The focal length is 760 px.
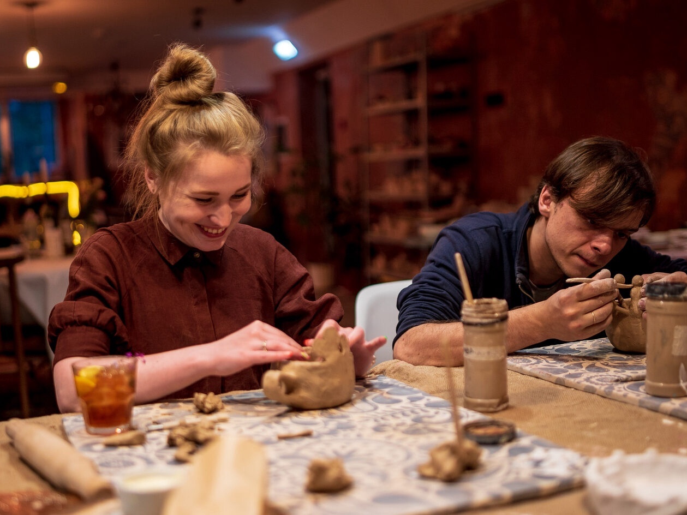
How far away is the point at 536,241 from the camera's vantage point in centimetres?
190

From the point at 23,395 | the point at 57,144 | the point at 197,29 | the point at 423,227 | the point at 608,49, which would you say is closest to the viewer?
the point at 23,395

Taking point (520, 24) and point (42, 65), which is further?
point (42, 65)

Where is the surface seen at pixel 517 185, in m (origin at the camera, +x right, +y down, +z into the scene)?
(1.30, -0.54, 5.76)

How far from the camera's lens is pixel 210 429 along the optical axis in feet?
3.52

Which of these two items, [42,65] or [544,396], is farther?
[42,65]

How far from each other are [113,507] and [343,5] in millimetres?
7169

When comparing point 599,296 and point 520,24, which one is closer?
point 599,296

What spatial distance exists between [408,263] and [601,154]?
4.80 m

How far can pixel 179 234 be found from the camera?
1.57m

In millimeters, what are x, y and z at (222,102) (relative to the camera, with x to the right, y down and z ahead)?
(-247, -316, 1552)

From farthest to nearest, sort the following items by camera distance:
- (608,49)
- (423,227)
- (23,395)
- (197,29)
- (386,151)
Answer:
(197,29), (386,151), (423,227), (608,49), (23,395)

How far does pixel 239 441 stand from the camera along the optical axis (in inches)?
34.1

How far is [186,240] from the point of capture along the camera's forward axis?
156 cm

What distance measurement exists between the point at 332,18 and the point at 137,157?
6517mm

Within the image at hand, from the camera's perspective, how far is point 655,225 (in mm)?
4713

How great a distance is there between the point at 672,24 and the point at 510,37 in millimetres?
1472

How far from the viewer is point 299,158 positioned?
9.53 meters

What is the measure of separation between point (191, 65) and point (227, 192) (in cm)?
29

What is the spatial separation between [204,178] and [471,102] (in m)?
4.99

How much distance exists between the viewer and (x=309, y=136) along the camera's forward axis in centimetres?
943

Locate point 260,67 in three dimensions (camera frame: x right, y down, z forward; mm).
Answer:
(-1111, -2537, 10188)

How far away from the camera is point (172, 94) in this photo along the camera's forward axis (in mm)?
1534
